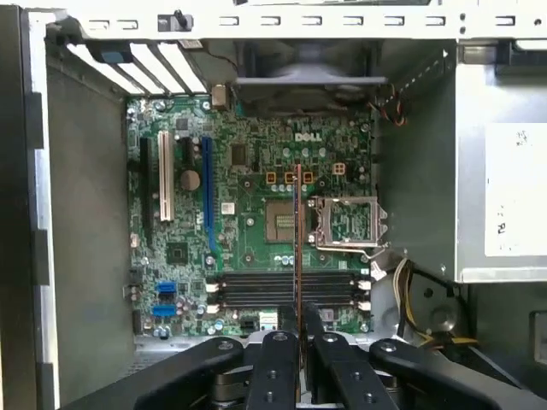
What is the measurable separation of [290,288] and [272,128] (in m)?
0.16

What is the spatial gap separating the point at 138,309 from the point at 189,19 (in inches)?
11.07

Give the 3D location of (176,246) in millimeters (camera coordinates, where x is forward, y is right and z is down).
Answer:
(343, -99, 38)

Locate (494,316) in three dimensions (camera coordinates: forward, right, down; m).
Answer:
(0.310, 0.204, 0.100)

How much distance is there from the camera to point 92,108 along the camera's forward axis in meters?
0.28

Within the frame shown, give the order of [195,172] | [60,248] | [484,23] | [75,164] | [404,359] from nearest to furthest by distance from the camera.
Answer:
1. [404,359]
2. [484,23]
3. [60,248]
4. [75,164]
5. [195,172]

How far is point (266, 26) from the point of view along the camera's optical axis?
0.18m

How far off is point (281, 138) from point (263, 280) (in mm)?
144

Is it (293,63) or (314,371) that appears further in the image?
(293,63)

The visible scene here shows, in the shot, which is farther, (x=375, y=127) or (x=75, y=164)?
(x=375, y=127)

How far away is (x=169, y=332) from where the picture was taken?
1.142 ft

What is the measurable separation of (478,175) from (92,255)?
0.951 ft

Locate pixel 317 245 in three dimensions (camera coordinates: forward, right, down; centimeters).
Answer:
(34.0, 4.3, 3.7)

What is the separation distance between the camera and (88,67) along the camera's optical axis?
0.860 feet

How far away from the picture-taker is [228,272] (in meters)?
0.34

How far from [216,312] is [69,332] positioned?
0.416ft

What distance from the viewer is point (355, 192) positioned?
1.118ft

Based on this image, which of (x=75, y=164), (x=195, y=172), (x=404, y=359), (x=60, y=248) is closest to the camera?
(x=404, y=359)

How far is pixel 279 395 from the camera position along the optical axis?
77 millimetres

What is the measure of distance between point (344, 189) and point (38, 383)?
0.28 meters

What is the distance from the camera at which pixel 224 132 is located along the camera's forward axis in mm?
339

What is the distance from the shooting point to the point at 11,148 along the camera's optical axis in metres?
0.18
